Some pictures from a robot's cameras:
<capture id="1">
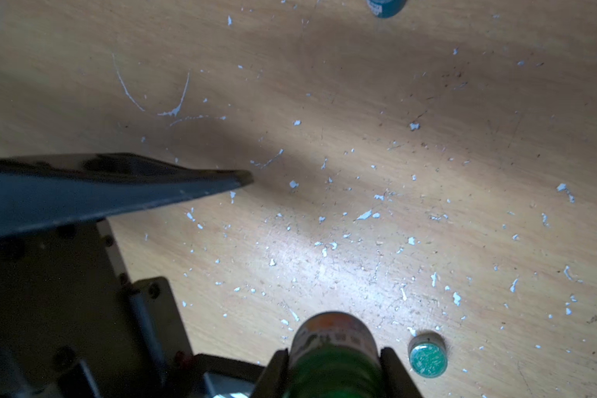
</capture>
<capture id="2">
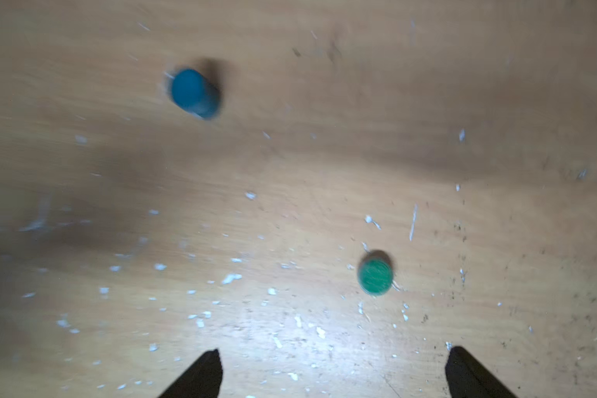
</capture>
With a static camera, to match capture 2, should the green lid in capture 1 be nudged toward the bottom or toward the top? toward the top
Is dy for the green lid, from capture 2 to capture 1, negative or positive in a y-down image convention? positive
